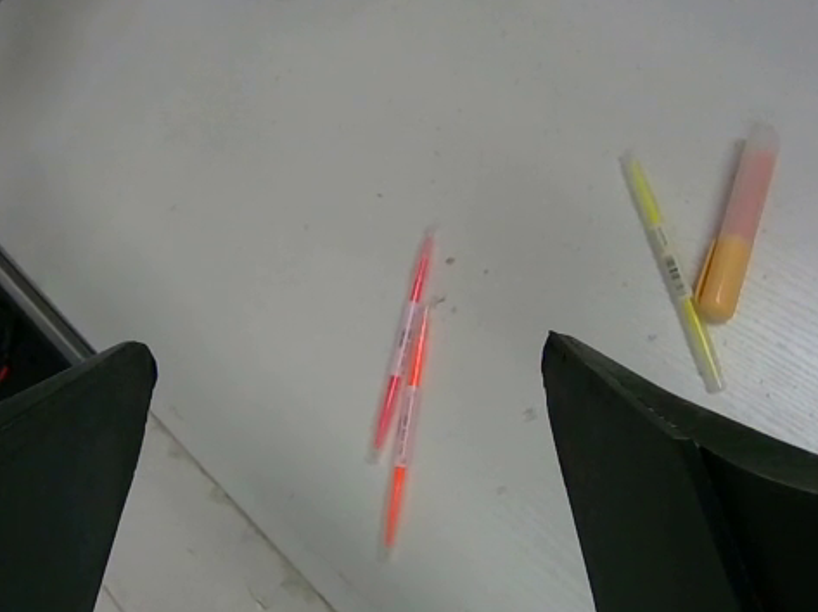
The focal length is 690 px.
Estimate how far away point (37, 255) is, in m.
0.544
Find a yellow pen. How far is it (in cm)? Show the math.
Location: (680, 291)
Edges: (628, 155), (718, 392)
Size in the image = sqrt((718 - 628)^2 + (392 - 155)^2) = 254 px
True size ≈ 15.3 cm
Depth = focal length * true size / size in the image = 690 * 15.3 / 254 = 41.6 cm
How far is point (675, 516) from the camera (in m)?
0.085
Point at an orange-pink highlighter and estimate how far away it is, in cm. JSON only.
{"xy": [730, 253], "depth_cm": 37.8}
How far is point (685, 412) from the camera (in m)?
0.098
